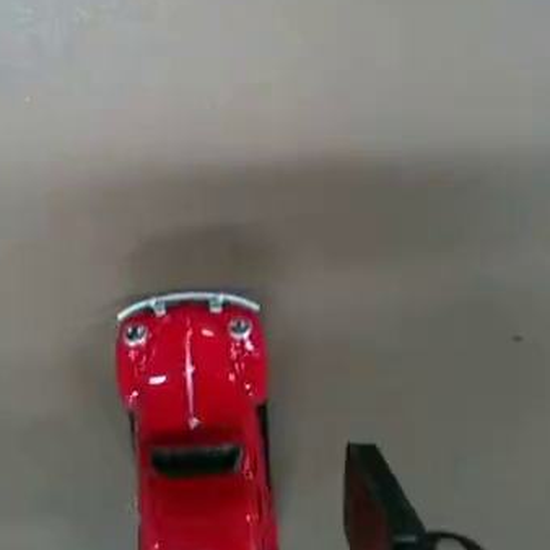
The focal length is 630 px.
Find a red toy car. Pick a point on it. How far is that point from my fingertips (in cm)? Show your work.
Where the fingertips would meet: pixel (163, 453), depth ≈ 15.6 cm
Red toy car: pixel (194, 451), depth ≈ 17.6 cm
Ahead = object depth - fingertip depth = 17.6 - 15.6 = 2.0 cm
Right of the fingertips ≈ 0.8 cm
Down from the fingertips ≈ 0.6 cm
Total distance = √(ahead² + right² + down²) = √(2.0² + 0.8² + 0.6²) = 2.2 cm
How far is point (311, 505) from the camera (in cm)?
21.8
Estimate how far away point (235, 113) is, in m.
0.189
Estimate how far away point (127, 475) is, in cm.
21.7
